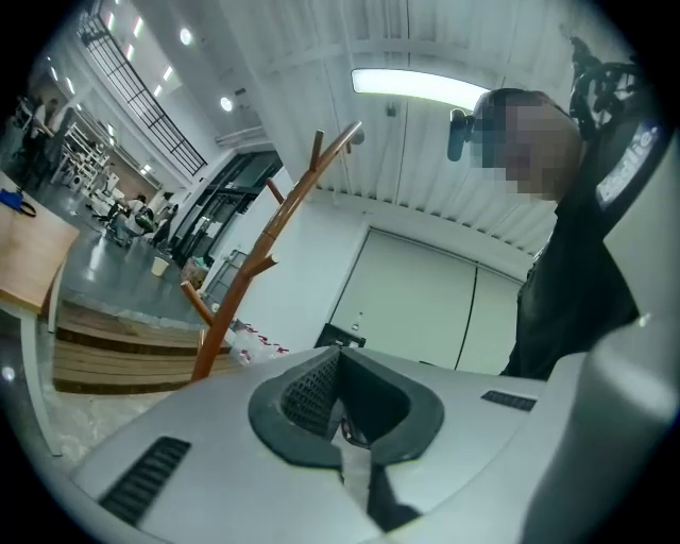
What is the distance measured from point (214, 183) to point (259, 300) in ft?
16.531

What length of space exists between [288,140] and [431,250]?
2.577 meters

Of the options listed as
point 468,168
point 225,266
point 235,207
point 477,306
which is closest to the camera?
point 468,168

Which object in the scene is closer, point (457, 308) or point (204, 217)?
point (457, 308)

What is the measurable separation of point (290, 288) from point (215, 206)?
12.643 ft

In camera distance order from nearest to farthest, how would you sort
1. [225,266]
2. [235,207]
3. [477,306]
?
[477,306] < [225,266] < [235,207]

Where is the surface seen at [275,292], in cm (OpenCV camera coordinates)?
(-92.6, 32.9, 220.3)

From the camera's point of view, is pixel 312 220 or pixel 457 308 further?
pixel 312 220

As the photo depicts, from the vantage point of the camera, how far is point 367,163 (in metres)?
1.813

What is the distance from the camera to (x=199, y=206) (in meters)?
3.939

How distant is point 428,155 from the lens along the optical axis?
4.507ft

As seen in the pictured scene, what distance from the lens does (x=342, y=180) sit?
2266mm

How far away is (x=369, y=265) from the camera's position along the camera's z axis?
7.696 feet

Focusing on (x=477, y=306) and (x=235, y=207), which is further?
(x=235, y=207)

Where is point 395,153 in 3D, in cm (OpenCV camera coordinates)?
(62.5, -131.2, 152.3)

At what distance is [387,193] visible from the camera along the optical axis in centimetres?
216.4

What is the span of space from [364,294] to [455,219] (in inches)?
68.50

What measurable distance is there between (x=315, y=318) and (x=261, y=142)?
18.352ft

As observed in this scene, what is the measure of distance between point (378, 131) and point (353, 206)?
1.202 metres

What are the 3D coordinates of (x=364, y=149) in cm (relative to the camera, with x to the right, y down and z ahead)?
(29.3, -143.1, 162.9)

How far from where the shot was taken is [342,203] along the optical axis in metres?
2.497

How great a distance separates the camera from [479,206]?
1592 mm

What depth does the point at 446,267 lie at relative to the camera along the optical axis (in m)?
2.177
